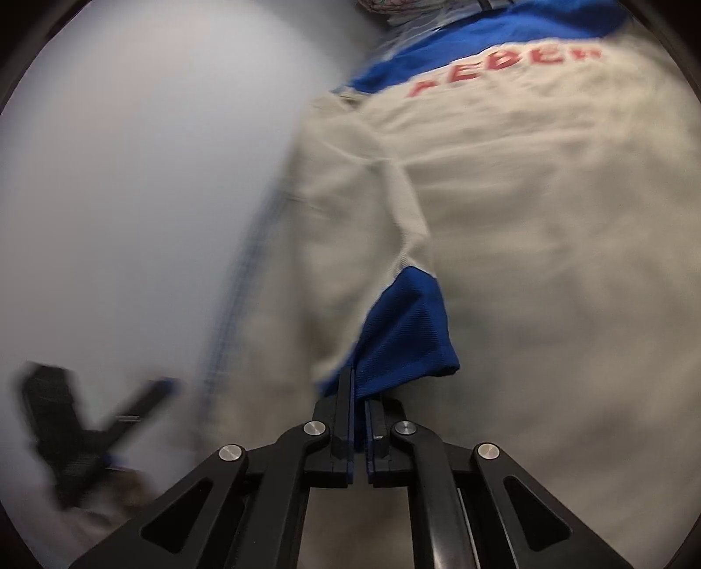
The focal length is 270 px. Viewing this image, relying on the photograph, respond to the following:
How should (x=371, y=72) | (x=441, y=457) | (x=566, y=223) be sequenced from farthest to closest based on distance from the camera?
(x=371, y=72) > (x=566, y=223) > (x=441, y=457)

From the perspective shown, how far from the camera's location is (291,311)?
0.197 meters

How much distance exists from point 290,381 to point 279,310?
6.1cm

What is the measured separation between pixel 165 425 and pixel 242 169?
1.573 ft

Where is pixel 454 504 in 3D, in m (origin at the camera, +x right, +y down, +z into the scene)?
(0.024, 0.045, 0.045)

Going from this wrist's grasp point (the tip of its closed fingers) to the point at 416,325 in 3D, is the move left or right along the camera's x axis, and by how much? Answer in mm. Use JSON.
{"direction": "right", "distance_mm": 23}

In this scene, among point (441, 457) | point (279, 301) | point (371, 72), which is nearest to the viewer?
point (441, 457)

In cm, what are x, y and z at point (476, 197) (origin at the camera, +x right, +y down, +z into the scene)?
(6.5, -5.5, 12.0)

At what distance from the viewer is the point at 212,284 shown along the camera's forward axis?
0.411 metres

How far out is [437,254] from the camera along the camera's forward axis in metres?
0.127

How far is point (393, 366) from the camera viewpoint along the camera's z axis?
94 millimetres

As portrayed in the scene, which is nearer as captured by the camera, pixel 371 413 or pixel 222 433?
pixel 371 413

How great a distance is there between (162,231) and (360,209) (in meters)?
0.348

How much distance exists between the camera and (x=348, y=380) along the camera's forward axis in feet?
0.328

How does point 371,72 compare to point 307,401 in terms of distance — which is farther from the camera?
point 371,72

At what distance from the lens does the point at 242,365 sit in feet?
0.734

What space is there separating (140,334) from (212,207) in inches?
9.54

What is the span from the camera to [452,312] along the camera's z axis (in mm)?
112

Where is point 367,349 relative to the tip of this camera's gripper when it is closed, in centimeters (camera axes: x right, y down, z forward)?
(0.6, -1.8, -2.2)

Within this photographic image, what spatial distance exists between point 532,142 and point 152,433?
588 mm

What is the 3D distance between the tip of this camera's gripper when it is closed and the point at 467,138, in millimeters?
161

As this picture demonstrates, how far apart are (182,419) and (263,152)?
1.693 feet

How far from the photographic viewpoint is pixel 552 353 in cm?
7.5

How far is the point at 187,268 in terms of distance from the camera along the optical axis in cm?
37.9

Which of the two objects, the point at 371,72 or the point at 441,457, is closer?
the point at 441,457

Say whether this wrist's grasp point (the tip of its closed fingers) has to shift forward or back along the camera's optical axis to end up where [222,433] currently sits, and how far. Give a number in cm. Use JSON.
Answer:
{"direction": "forward", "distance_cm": 9.8}

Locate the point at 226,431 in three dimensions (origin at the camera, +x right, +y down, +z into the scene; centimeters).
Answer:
(-11.9, 12.5, 22.2)
